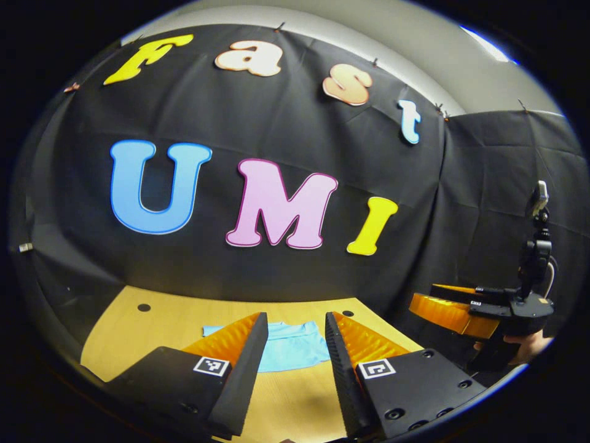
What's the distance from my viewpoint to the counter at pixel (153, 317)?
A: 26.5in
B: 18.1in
B
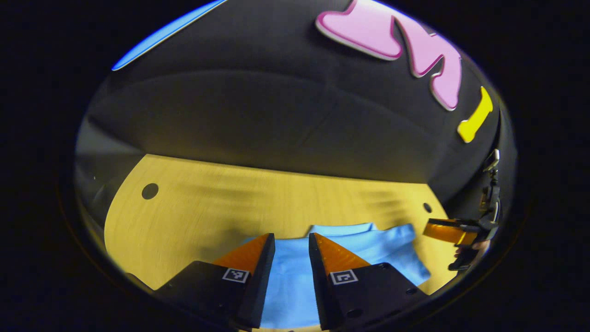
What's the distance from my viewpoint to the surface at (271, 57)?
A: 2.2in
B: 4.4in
B
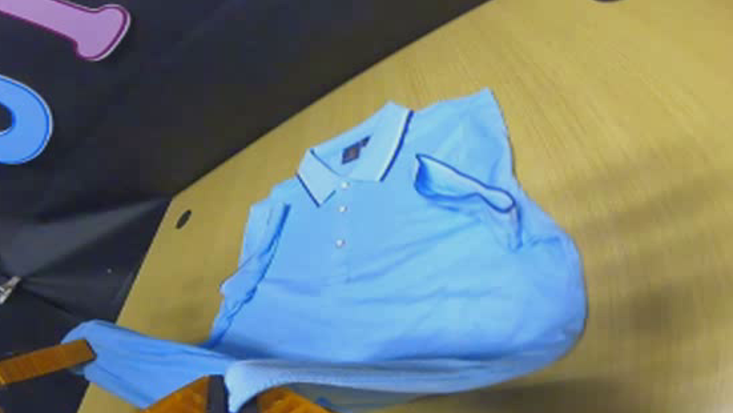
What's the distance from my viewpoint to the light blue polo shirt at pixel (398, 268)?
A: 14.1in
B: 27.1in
A
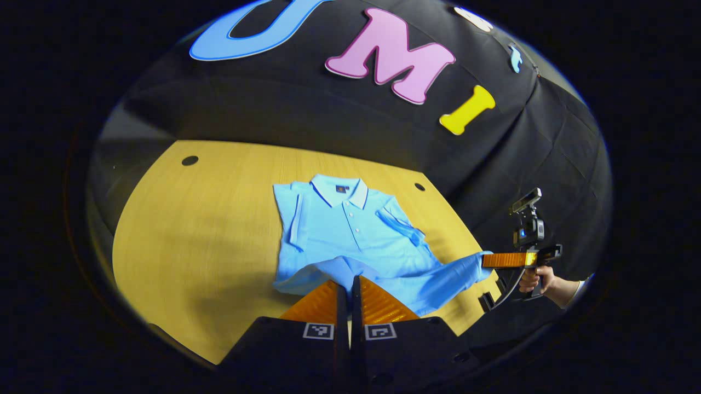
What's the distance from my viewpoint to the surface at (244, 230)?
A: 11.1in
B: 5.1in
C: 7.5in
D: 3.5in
A
